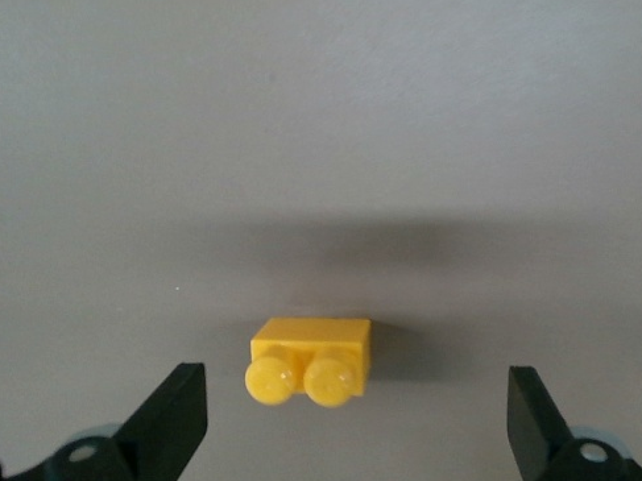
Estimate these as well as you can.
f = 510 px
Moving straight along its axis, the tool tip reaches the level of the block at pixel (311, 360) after 11.0 cm.
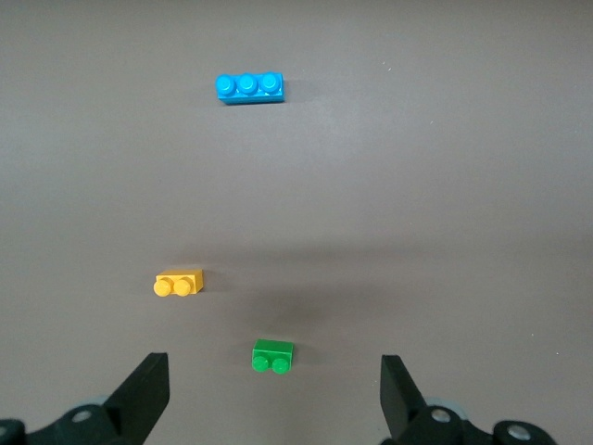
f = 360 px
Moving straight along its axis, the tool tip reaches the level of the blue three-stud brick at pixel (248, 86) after 35.3 cm.
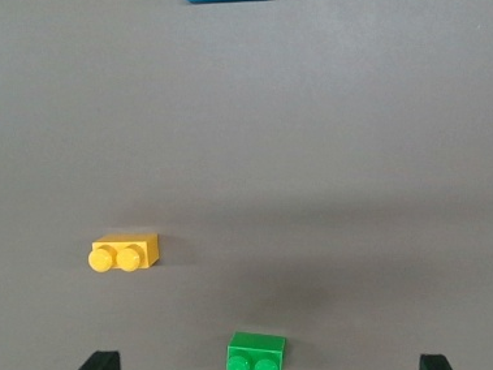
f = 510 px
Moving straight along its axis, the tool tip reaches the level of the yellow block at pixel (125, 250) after 38.0 cm.
